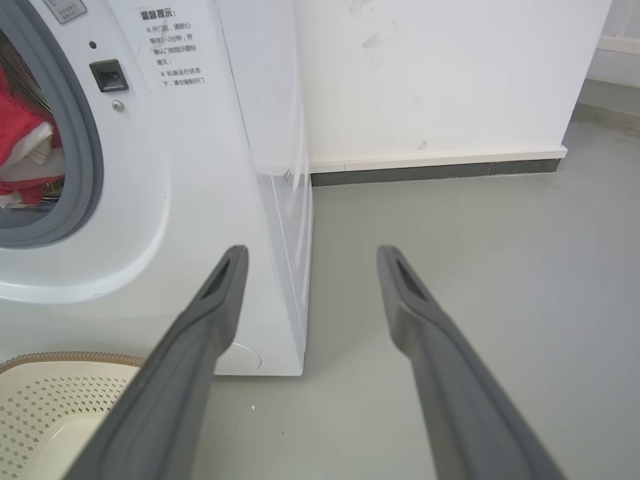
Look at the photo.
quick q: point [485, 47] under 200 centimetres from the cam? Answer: yes
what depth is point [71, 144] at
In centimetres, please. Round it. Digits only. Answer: 27
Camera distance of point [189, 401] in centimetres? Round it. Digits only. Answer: 7
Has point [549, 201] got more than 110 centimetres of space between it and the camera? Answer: no
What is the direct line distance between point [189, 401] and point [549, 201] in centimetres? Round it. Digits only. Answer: 98
